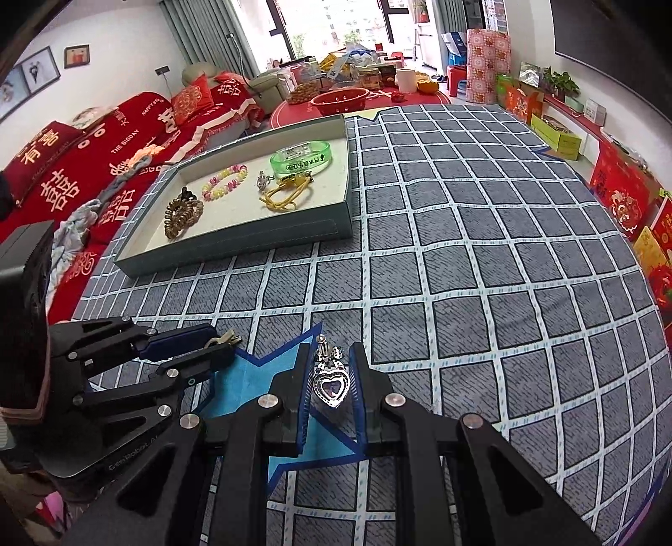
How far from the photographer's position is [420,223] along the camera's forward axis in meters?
0.20

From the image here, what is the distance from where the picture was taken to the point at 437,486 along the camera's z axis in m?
0.04

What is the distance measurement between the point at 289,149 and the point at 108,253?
14.56 inches

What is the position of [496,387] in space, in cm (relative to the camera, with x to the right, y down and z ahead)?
(9.3, 5.6, 11.4)

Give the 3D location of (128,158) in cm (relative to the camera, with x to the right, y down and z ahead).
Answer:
(-133.1, -85.4, 116.8)

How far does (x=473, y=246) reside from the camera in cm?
16.9

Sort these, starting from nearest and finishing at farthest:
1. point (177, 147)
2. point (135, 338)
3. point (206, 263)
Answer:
point (135, 338)
point (206, 263)
point (177, 147)

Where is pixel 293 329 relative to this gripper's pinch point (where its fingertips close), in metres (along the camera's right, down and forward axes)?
(-0.025, -0.008, 0.039)

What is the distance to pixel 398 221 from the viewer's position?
0.20 metres

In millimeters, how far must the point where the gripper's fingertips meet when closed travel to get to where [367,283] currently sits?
65

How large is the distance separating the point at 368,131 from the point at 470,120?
0.543 ft

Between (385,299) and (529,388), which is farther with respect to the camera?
(385,299)

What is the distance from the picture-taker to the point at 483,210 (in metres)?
0.19

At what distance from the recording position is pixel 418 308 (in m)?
0.15

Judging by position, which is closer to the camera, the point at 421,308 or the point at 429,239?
the point at 421,308

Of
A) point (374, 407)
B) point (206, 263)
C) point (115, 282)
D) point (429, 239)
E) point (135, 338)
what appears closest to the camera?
point (374, 407)

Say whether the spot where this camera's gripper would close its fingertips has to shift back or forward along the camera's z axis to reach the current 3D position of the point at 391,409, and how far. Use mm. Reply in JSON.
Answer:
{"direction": "back", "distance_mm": 57}

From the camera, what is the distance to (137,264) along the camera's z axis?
23.6 cm

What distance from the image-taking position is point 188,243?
20.8 cm

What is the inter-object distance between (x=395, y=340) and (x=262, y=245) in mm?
133

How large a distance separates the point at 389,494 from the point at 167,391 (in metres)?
0.13

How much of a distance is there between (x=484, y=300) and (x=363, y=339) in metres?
0.08

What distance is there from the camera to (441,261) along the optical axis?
0.17m

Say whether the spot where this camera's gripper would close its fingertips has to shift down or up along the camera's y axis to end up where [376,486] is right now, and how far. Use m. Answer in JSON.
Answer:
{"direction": "down", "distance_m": 0.066}

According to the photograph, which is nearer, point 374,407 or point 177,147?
point 374,407

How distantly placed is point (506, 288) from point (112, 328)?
0.27m

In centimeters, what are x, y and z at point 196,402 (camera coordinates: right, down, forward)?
(-9.3, 8.2, 15.2)
